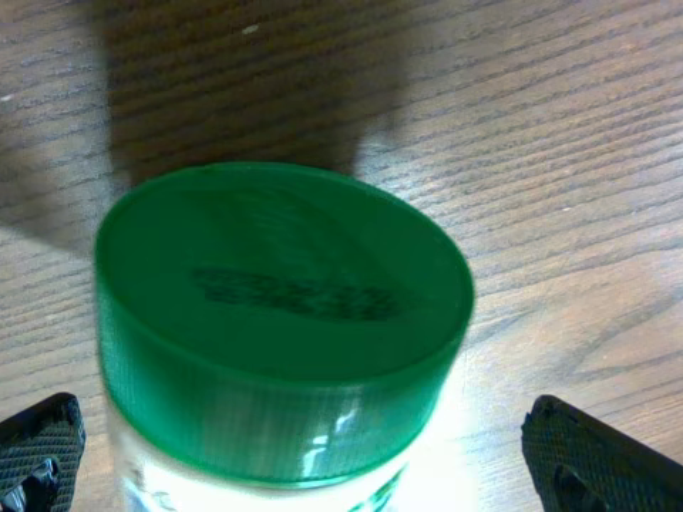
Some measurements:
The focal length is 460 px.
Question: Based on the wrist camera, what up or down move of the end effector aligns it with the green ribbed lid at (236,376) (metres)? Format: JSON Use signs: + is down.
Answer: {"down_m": -0.027}

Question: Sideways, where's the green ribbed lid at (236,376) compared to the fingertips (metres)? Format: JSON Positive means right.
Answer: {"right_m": -0.008}

